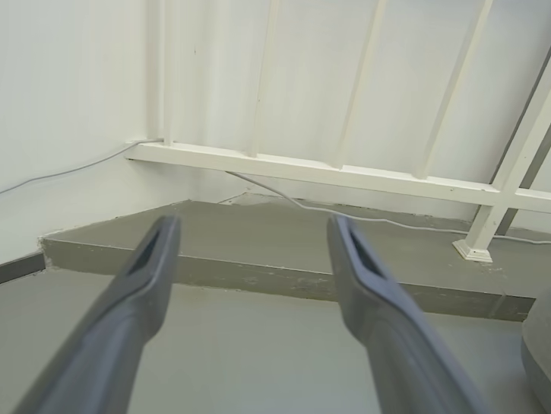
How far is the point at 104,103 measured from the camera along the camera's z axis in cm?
70.0

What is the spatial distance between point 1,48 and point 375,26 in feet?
2.118

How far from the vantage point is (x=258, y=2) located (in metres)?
0.869

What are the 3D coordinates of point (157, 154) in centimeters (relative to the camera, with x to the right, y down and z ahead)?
(-25.9, -11.5, 79.4)

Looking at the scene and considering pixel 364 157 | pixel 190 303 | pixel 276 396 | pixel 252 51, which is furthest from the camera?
pixel 364 157

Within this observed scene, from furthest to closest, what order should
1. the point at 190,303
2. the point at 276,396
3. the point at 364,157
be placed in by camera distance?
1. the point at 364,157
2. the point at 190,303
3. the point at 276,396

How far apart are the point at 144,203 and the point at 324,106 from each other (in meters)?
0.546

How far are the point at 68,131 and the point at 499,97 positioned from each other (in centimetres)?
107.7

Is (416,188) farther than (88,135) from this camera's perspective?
Yes

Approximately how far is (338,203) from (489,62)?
1.746 feet

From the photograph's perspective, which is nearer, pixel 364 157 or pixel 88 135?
pixel 88 135

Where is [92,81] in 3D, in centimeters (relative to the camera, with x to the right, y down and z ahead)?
(-34.6, -23.7, 66.6)

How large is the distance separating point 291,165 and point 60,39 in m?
0.502

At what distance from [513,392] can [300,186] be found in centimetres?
67.2

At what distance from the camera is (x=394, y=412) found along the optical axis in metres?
0.072

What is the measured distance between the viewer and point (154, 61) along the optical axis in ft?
2.404

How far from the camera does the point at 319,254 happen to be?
0.863 m

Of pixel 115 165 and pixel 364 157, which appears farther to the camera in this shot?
pixel 364 157

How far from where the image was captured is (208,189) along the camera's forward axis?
1.014m

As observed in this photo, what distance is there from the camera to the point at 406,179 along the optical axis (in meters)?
0.854

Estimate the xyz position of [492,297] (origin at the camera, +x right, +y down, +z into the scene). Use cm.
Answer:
(47.6, 19.9, 85.3)

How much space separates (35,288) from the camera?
0.707 meters

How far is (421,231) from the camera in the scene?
1.048m
